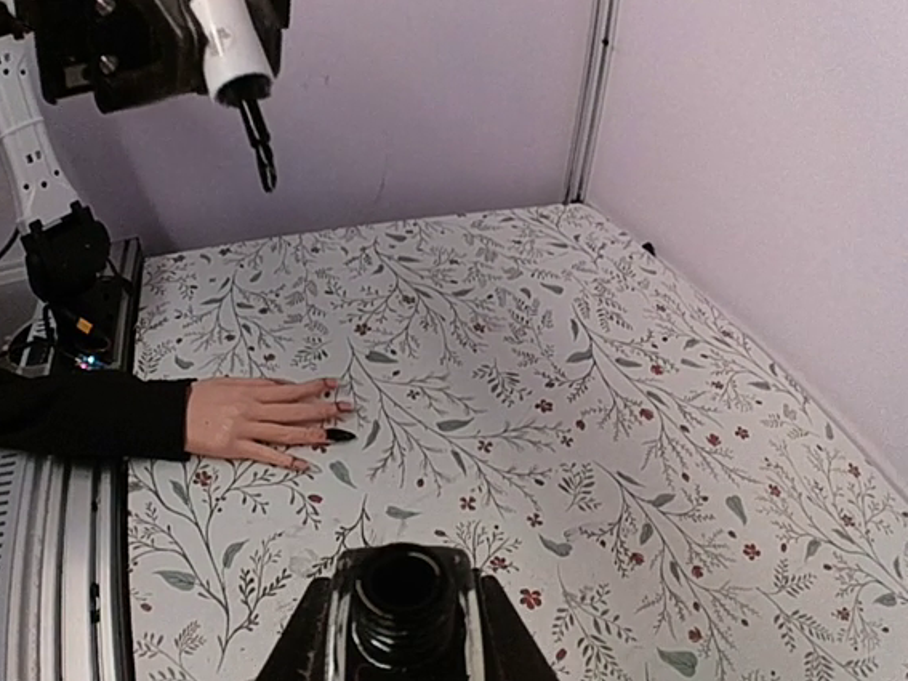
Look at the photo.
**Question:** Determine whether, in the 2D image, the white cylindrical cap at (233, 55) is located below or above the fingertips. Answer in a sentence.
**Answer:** The white cylindrical cap at (233, 55) appears above the fingertips in the 2D image.

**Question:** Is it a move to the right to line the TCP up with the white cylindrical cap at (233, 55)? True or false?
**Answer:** False

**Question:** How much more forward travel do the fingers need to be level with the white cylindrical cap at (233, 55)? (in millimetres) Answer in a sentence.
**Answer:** The white cylindrical cap at (233, 55) lies ahead of the gripper tips, along the gripper axis, by 66 millimeters.

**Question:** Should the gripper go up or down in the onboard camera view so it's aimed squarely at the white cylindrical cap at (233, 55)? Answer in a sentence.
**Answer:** To point right at the white cylindrical cap at (233, 55), the image-frame shift for the gripper is up.

